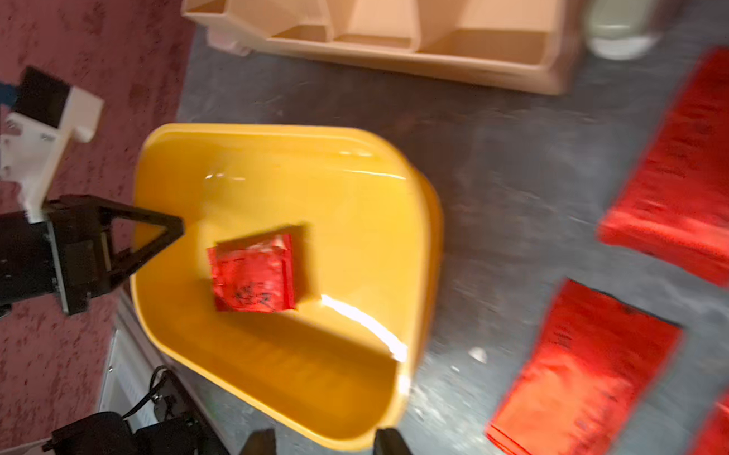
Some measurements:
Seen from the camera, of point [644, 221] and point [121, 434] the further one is point [121, 434].
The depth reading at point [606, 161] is 23.0 centimetres.
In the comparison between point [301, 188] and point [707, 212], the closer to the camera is point [707, 212].
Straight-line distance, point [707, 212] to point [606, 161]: 5.3 centimetres.
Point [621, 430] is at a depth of 21.6 centimetres.
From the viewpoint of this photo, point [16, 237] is 21.9 centimetres away.
